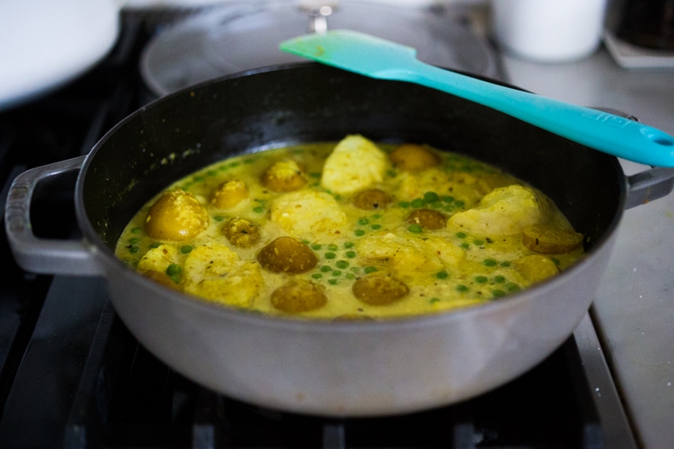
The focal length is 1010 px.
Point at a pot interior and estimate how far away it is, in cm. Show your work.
Position in the image: (331, 119)
Edge pixels: (106, 136), (616, 162)
Apparent size = √((616 − 106)² + (162 − 136)²) = 511 px
True size ≈ 31.5 cm
Distance from the camera = focal length × true size ÷ apparent size = 1010 × 31.5 ÷ 511 = 62.3 cm
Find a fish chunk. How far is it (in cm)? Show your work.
Position in the image: (353, 166)
Edge pixels: (321, 183), (381, 150)
Apparent size = √((381 − 321)² + (183 − 150)²) = 68 px
True size ≈ 4.2 cm
Distance from the camera = focal length × true size ÷ apparent size = 1010 × 4.2 ÷ 68 = 62.4 cm
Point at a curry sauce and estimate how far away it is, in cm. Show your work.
Position in the image: (351, 231)
Edge pixels: (123, 235), (579, 235)
Apparent size = 579 − 123 = 456 px
True size ≈ 25.9 cm
Distance from the camera = focal length × true size ÷ apparent size = 1010 × 25.9 ÷ 456 = 57.4 cm
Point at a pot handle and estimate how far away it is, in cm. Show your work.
Position in the image: (23, 229)
Edge pixels: (34, 168), (56, 274)
Apparent size = √((56 − 34)² + (274 − 168)²) = 108 px
True size ≈ 4.8 cm
Distance from the camera = focal length × true size ÷ apparent size = 1010 × 4.8 ÷ 108 = 44.9 cm
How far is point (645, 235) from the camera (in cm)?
59.8
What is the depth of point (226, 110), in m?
0.630
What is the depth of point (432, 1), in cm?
82.9
